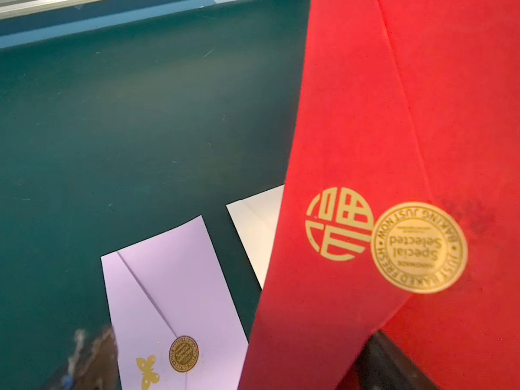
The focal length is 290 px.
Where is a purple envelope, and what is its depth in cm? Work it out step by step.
Pixel: (172, 295)
Edge pixels: (111, 325), (234, 305)
Size in the image = √((234 − 111)² + (325 − 305)²) = 125 px
True size ≈ 11.2 cm
Distance = focal length × true size ÷ size in the image = 290 × 11.2 ÷ 125 = 26.0 cm
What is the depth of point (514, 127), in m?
0.08
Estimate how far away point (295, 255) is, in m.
0.11
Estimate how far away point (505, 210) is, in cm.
8.0
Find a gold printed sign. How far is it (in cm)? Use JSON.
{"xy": [339, 223], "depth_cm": 10.3}
